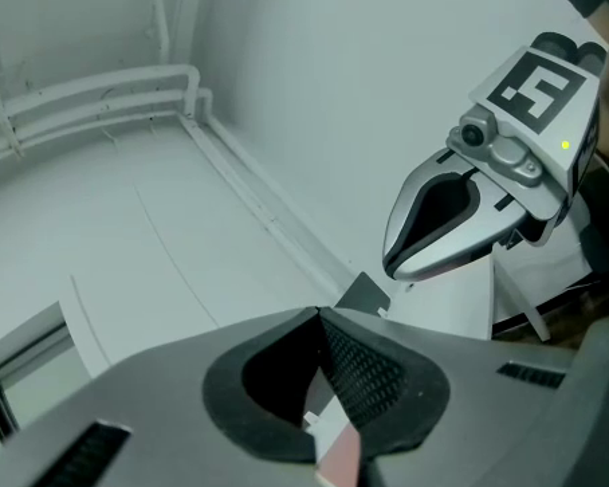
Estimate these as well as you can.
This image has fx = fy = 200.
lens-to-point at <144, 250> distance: 0.844 meters.
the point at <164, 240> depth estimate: 0.906 meters.
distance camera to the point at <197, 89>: 1.125 meters.
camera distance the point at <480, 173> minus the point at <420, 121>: -0.582 meters.
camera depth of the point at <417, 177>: 0.153 meters.
